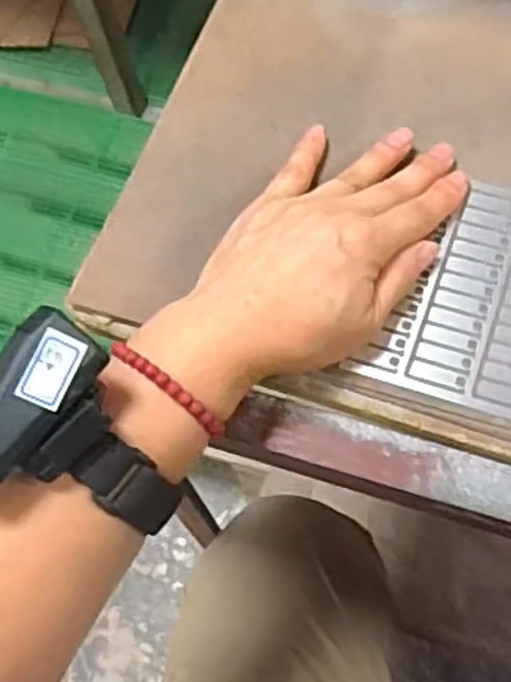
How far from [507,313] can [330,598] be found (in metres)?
0.27

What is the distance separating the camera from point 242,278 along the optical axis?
360mm

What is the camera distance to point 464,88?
0.44 metres

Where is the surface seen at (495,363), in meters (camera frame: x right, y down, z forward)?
(0.113, 0.011, 0.372)

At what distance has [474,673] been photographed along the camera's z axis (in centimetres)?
98.8

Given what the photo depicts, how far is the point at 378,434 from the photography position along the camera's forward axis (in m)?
0.38

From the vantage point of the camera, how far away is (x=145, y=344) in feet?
1.16

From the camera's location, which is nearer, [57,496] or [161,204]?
[57,496]

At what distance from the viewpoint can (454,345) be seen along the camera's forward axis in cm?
37.8

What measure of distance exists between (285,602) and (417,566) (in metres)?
0.32

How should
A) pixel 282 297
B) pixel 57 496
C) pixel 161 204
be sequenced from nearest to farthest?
pixel 57 496 → pixel 282 297 → pixel 161 204

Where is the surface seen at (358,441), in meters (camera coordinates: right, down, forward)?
(0.049, 0.048, 0.377)

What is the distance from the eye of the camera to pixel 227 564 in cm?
58.9

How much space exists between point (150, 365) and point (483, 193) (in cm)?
19.6

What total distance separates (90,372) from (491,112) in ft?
0.86

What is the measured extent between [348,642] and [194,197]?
0.32 metres

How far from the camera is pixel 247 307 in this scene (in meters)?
0.35

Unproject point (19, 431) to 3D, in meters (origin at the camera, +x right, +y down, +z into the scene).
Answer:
(-0.083, 0.033, 0.296)

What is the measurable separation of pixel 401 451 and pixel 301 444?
47 millimetres

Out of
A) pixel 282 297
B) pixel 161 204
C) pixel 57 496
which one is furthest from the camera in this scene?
pixel 161 204

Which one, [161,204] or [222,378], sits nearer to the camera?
[222,378]

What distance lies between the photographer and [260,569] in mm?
576
